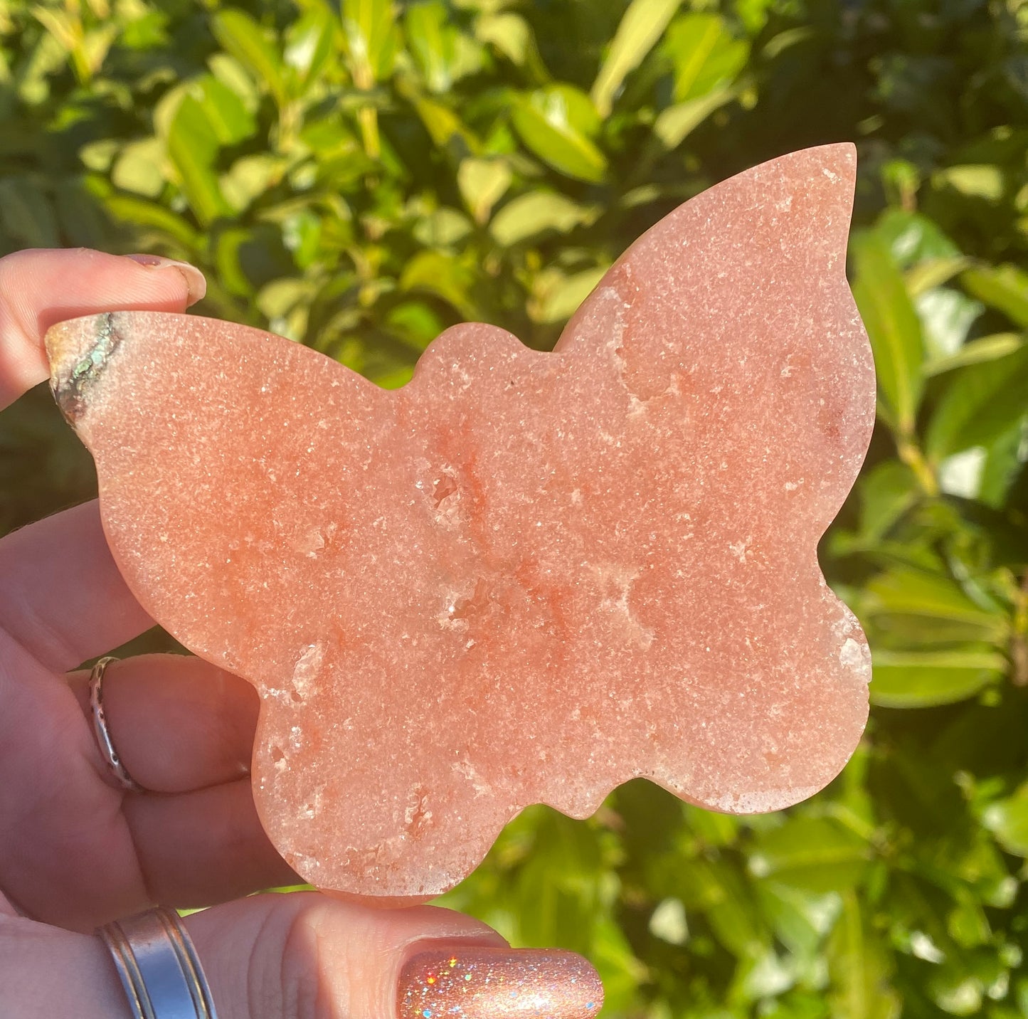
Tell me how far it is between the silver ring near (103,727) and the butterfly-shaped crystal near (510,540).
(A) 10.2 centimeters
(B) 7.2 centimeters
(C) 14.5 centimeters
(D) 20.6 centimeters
B
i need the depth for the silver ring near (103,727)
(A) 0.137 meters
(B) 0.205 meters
B
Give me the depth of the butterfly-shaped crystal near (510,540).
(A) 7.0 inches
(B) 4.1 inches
A
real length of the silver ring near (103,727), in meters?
0.019 meters
